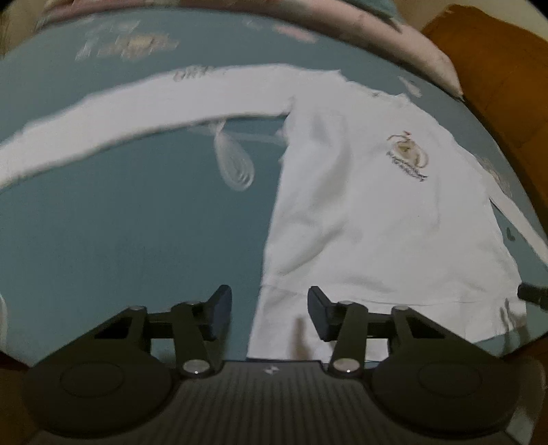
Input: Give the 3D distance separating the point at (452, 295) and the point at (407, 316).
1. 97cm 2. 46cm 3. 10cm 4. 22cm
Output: 4
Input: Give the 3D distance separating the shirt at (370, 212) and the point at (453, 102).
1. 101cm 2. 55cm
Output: 1
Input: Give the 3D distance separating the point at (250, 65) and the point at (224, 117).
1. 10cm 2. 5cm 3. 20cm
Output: 3
